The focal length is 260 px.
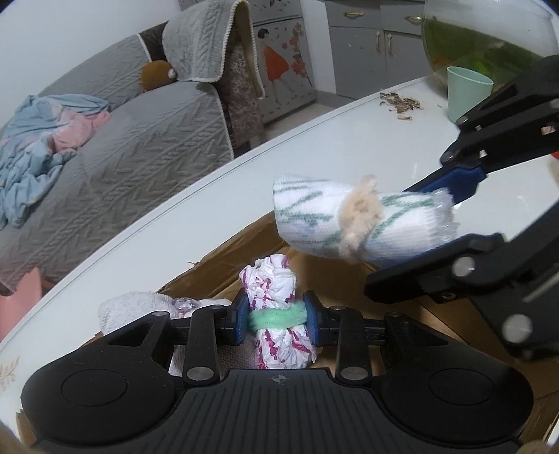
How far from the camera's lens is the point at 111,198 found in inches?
31.23

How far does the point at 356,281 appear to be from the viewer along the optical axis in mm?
173

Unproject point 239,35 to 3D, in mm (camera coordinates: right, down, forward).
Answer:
(-151, -779, 776)

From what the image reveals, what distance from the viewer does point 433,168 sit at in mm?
246

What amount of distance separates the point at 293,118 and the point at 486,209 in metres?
1.352

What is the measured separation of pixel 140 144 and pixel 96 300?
740 millimetres

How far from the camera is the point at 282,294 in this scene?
132mm

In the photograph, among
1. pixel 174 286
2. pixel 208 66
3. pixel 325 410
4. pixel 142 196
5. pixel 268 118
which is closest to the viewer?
pixel 325 410

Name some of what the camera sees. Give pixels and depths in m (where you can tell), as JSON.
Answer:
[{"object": "green fuzzy band", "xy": [278, 319]}, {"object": "purple-patterned roll", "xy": [274, 297], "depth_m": 0.132}, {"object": "open cardboard box", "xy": [224, 258], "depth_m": 0.165}, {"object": "white table", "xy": [314, 147], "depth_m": 0.304}]

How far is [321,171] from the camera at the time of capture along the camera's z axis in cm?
27.1

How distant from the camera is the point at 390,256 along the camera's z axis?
0.302 ft

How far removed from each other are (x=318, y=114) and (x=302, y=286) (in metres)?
1.427

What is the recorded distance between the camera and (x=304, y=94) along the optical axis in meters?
1.388

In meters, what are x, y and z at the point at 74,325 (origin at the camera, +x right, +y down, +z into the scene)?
(-0.209, 0.090, 0.195)

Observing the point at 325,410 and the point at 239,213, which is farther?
the point at 239,213

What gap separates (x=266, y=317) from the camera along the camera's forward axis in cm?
12.6

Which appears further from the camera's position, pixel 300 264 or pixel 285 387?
pixel 300 264

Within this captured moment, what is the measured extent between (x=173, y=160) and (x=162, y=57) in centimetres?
70.1
